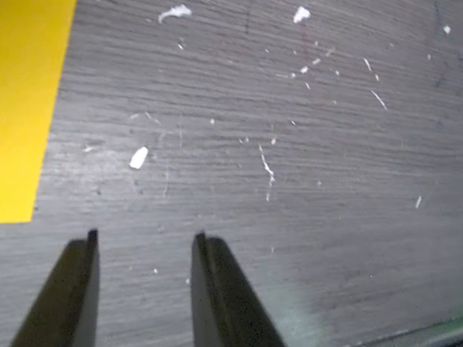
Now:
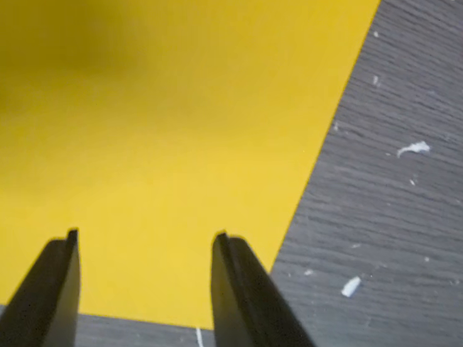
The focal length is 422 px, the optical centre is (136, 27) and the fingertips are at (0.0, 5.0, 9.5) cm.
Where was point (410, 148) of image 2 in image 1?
[170, 13]
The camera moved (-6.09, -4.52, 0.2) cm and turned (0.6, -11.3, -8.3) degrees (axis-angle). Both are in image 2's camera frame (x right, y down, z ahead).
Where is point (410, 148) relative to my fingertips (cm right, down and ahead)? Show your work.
Same point in image 1: (170, 13)
Lens distortion: small
With the camera's turn undone = (170, 13) rotated by (-0.6, 11.3, 8.3) degrees = (257, 28)
Shift in x = 257 - 410 = -153 px
Pixels from centre = 257 - 136 = 121 px
Depth = (focal length * move right - pixels from centre * move ahead) / shift = (422 * (-6.09) - 121 * 0.2) / (-153) = (-2569.98 - 24.2) / (-153) = -2594.18 / (-153) = 17.0 cm
Right of the camera ~ 11.0 cm
Down from the camera ~ 4.6 cm
From the fingertips = (right, down, depth) - fingertips = (11.0, 4.6, 17.0) - (0.0, 5.0, 9.5) = (11.0, -0.4, 7.5) cm
Between the fingers? no
